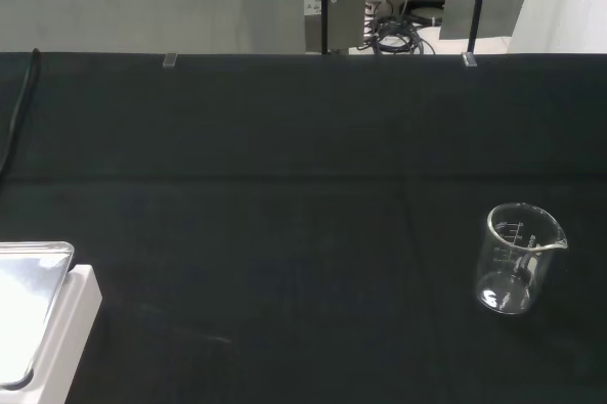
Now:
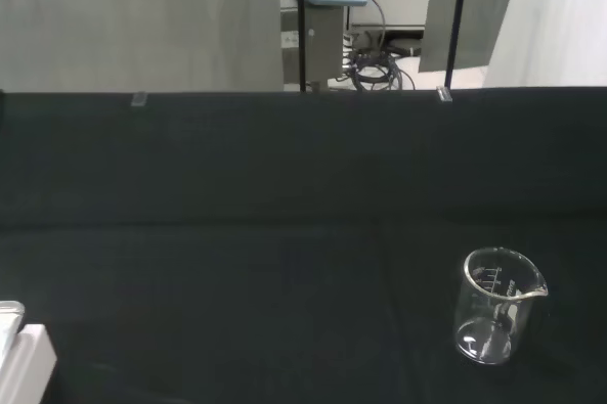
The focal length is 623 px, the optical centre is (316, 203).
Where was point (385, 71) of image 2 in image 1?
[406, 40]
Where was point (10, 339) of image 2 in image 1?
[62, 275]
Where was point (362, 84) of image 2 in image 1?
[383, 53]
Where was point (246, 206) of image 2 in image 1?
[275, 163]
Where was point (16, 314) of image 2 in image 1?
[67, 254]
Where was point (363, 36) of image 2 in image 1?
[385, 4]
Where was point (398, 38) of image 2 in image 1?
[420, 7]
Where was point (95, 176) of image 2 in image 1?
[131, 132]
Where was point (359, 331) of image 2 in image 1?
[385, 281]
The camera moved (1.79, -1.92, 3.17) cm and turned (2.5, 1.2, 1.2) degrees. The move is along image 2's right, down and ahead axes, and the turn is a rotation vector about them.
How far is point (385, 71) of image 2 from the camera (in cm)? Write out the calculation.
In image 1: (406, 40)
Lens distortion: small
With the camera's turn undone = (406, 40) rotated by (-2.5, -1.2, -1.2) degrees = (389, 67)
Disparity in x = 389 - 385 = 4 px, too small to triangulate
Depth by eye ~ 259.5 cm
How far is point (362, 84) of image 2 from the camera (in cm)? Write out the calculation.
In image 1: (383, 53)
Lens distortion: small
With the camera's turn undone = (383, 53) rotated by (-2.5, -1.2, -1.2) degrees = (366, 81)
Disparity in x = 366 - 362 = 4 px, too small to triangulate
Depth by eye ~ 250.7 cm
